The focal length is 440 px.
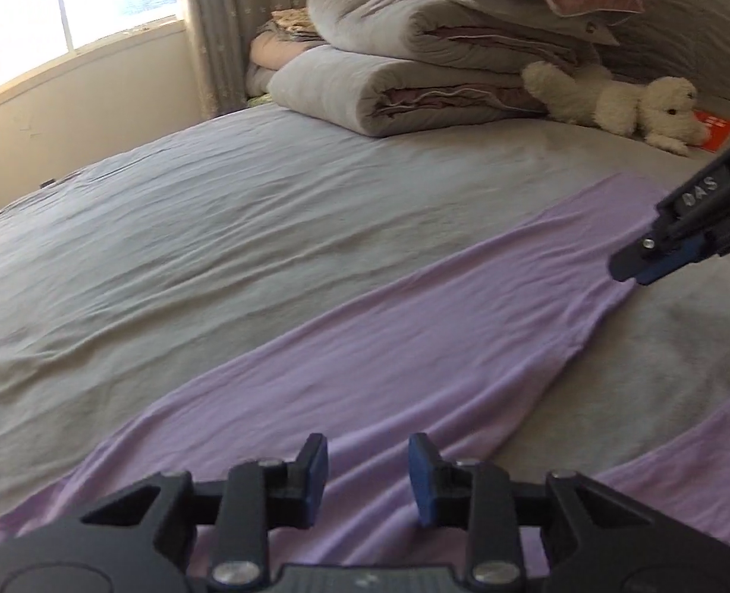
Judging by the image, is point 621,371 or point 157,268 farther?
point 157,268

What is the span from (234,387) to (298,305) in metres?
0.087

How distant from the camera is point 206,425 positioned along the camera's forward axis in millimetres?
230

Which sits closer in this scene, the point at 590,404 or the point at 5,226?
the point at 590,404

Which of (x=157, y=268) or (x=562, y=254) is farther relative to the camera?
(x=157, y=268)

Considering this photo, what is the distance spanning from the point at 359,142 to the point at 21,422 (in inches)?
24.22

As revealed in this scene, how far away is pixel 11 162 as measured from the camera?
167.0 centimetres

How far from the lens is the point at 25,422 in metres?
0.243

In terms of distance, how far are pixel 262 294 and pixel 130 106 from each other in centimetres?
217.7

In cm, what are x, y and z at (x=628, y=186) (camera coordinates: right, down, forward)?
(30.5, -13.5, 44.3)

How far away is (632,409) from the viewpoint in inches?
7.78

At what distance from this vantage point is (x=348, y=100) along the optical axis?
694 mm

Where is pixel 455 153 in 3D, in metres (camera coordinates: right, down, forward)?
(0.122, -0.198, 0.582)

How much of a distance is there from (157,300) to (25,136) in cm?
220.1

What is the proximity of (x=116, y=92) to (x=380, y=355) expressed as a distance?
2.315 meters

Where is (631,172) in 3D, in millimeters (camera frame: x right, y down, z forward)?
(337, -166, 481)

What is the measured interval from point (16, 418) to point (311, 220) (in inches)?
12.89

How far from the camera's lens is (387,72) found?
0.654m

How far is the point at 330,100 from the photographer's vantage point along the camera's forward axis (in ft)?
2.480

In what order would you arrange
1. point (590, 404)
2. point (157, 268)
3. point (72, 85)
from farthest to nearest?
point (72, 85) > point (157, 268) > point (590, 404)

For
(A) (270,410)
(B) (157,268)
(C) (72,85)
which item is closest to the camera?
(A) (270,410)

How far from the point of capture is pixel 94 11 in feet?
5.437

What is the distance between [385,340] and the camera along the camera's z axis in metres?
0.273
